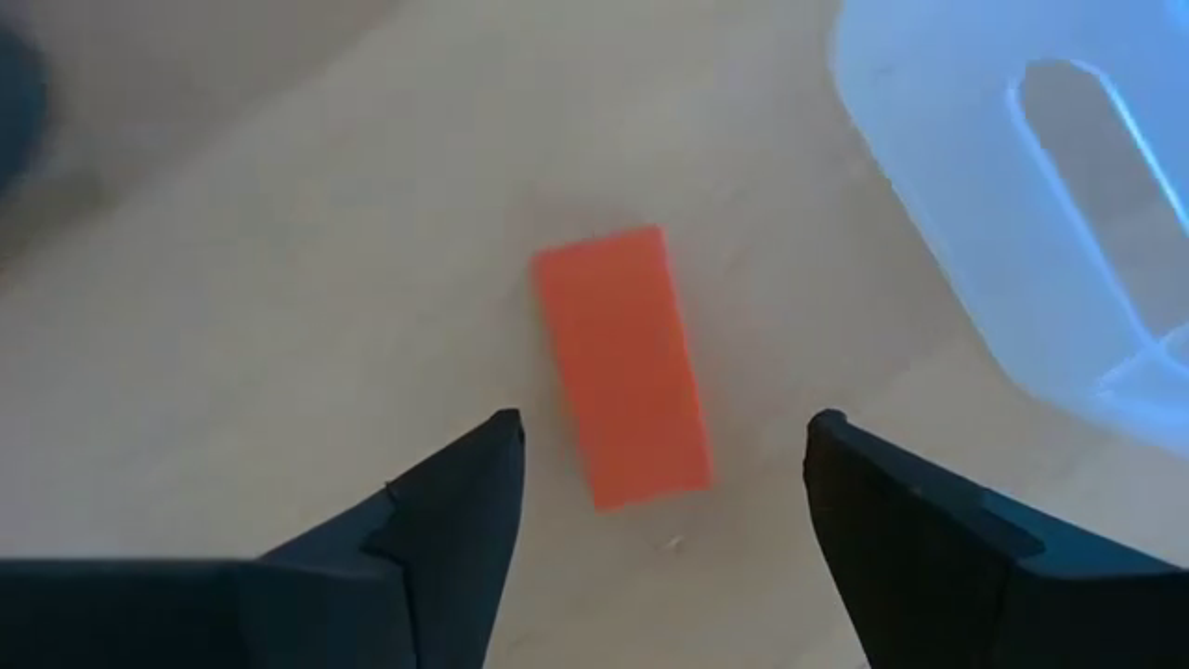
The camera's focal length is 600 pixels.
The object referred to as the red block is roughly 6.2 cm long.
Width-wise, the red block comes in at 3.0 cm.
